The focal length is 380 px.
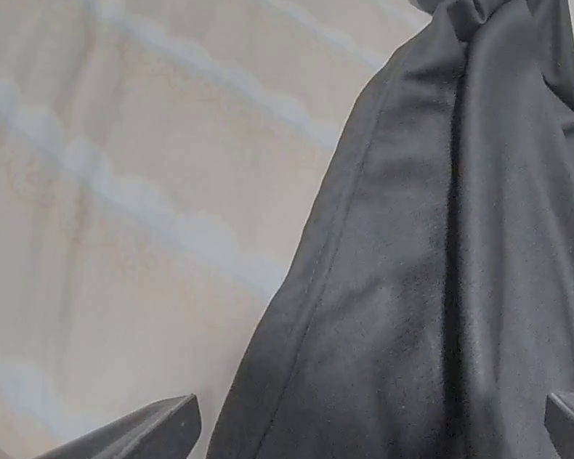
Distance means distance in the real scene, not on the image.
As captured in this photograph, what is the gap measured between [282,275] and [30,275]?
0.281ft

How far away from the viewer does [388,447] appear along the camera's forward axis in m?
0.12

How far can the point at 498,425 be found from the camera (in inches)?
4.80

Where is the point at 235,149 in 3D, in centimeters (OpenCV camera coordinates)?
(-2.2, -3.3, 15.7)

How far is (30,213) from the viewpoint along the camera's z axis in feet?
0.41

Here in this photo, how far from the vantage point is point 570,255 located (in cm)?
17.8

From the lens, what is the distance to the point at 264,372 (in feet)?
0.39

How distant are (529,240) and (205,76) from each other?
0.604 feet

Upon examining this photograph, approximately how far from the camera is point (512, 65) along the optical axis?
0.23 metres

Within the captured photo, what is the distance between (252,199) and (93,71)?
9.5cm

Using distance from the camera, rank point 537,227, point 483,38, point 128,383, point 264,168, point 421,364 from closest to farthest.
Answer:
1. point 128,383
2. point 421,364
3. point 264,168
4. point 537,227
5. point 483,38

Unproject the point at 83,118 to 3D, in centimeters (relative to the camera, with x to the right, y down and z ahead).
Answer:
(-8.5, -4.4, 14.6)

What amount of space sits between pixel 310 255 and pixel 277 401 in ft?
0.17

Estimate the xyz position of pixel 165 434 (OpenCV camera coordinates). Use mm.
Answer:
(-31, 49, 85)

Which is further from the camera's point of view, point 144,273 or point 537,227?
point 537,227

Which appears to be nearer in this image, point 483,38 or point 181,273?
point 181,273

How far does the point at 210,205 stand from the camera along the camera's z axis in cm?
14.3

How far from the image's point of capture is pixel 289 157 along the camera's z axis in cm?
16.1

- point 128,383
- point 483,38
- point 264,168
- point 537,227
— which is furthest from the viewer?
point 483,38

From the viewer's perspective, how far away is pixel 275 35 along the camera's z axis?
0.20 m

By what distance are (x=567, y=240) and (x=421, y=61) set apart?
0.14m

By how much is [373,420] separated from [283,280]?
2.31 inches
